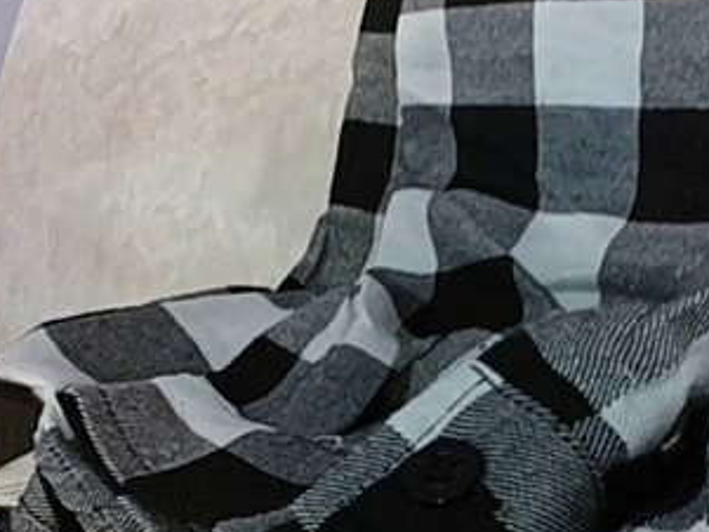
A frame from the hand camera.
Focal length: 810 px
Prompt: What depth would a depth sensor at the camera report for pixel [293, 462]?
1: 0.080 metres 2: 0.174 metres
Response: 2

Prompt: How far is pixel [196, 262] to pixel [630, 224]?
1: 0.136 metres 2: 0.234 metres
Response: 2

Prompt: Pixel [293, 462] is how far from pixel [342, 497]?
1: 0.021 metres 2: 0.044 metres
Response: 2

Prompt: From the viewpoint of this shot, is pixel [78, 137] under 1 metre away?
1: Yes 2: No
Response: 1

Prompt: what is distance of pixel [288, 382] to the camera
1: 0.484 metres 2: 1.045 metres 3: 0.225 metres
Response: 3

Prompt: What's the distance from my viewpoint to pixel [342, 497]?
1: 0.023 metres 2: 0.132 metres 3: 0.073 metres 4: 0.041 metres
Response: 2

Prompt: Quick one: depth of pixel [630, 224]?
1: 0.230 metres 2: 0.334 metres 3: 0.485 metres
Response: 1

